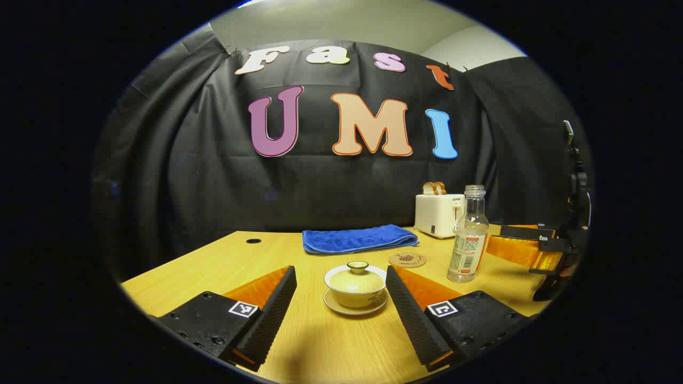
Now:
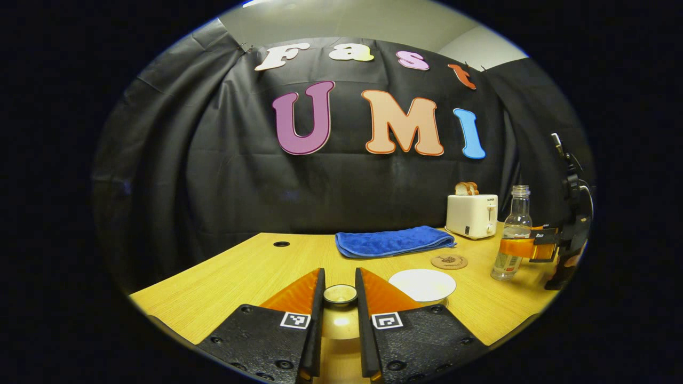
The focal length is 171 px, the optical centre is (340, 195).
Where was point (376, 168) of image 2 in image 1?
[343, 169]
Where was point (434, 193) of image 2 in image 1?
[403, 193]
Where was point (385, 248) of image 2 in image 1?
[345, 245]
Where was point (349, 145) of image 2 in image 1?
[318, 147]
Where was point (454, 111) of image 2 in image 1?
[427, 112]
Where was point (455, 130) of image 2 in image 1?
[426, 131]
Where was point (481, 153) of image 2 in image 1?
[453, 153]
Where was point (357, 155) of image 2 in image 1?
[324, 157]
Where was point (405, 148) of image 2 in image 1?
[372, 149]
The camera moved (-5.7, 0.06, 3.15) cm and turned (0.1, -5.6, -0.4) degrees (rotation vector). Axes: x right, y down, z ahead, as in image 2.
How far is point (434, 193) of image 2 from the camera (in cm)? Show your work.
In image 1: (403, 193)
Lens distortion: too large to triangulate
Estimated depth: about 60.8 cm
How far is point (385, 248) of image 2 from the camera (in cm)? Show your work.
In image 1: (345, 245)
Lens distortion: too large to triangulate
Estimated depth: about 39.9 cm
